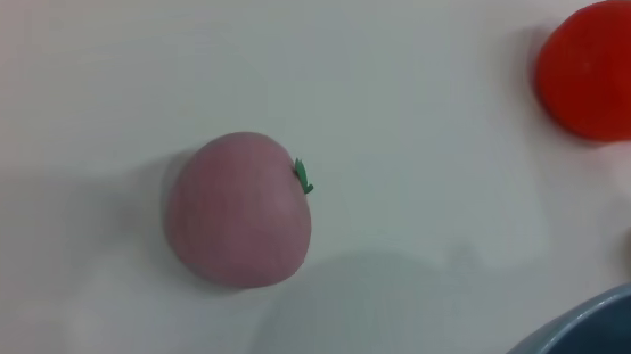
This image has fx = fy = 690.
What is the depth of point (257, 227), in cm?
25.7
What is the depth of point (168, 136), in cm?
31.3
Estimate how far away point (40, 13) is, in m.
0.32
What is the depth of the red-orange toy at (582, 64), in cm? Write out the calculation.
Physical size ≈ 7.3 cm
Edge pixels: (582, 8), (582, 139)
Size in the image = 139 − 8 = 131 px
Distance = focal length × physical size ÷ size in the image = 690 × 7.3 ÷ 131 = 38.5 cm
